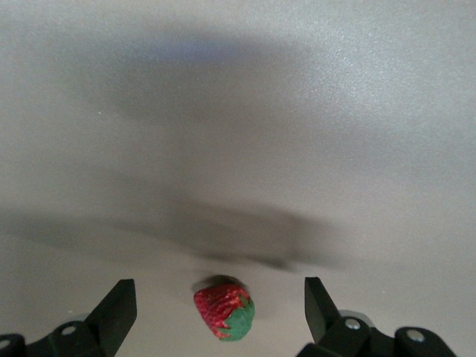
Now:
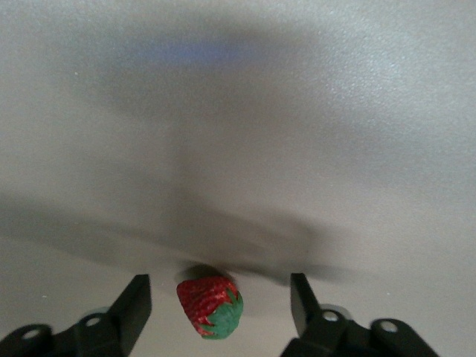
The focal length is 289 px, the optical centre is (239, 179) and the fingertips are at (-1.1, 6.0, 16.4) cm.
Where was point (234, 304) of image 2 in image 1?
[247, 308]
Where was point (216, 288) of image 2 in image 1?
[230, 295]
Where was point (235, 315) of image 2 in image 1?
[248, 318]
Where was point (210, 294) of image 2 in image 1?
[225, 300]
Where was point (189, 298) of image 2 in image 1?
[206, 305]
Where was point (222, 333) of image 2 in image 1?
[238, 335]
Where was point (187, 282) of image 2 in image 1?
[203, 291]
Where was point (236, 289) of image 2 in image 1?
[248, 294]
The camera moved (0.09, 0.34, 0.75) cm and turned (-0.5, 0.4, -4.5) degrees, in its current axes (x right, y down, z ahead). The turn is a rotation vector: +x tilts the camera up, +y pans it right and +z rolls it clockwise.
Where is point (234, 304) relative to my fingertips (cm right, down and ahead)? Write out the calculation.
In image 1: (247, 308)
Lens distortion: small
Without the rotation = (247, 308) rotated by (0.5, -0.4, 4.5) degrees = (235, 305)
Shift in x = 235 − 234 = 1 px, too small to triangulate
Estimated depth ≈ 15.1 cm
Right of the camera = (x − centre x) × depth ÷ focal length = (234 − 239) × 15.1 ÷ 289 = -0.3 cm
Down from the camera = (y − centre y) × depth ÷ focal length = (304 − 179) × 15.1 ÷ 289 = 6.5 cm
Offset = (right, down, depth) − fingertips = (-0.3, 6.5, 15.1) − (-1.1, 6.0, 16.4) = (0.8, 0.5, -1.3) cm
Between the fingers? yes
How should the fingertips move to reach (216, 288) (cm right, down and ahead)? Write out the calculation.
In image 1: (230, 295)
Lens distortion: small
Without the rotation = (230, 295) rotated by (0.5, -0.4, 4.5) degrees = (219, 291)
Shift in x = 219 − 216 = 3 px, too small to triangulate
Estimated depth ≈ 15.3 cm
Right of the camera = (x − centre x) × depth ÷ focal length = (216 − 239) × 15.3 ÷ 289 = -1.2 cm
Down from the camera = (y − centre y) × depth ÷ focal length = (288 − 179) × 15.3 ÷ 289 = 5.8 cm
Offset = (right, down, depth) − fingertips = (-1.2, 5.8, 15.3) − (-1.1, 6.0, 16.4) = (-0.1, -0.2, -1.1) cm
Between the fingers? yes
